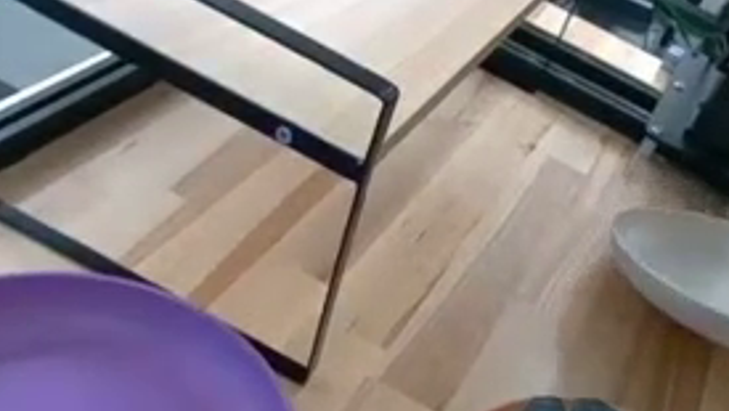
What's the depth to point column 597, row 133 in centimetres?
71.8 centimeters
Say whether point column 157, row 133 is located less than 30 centimeters from the camera that shot this. Answer yes or no.
No
Estimate the distance that separates point column 253, row 282 and point column 308, row 171. In centimetres, please.
11.5 centimeters
Please tell me the depth of point column 96, row 9 as seen from the camera. In centimetres, please.
37.5 centimeters
Find the distance between point column 308, row 171 and the camera. In centimetres, please.
57.6 centimeters
Which has the larger depth value, point column 709, row 115 or point column 253, row 282?
Point column 709, row 115
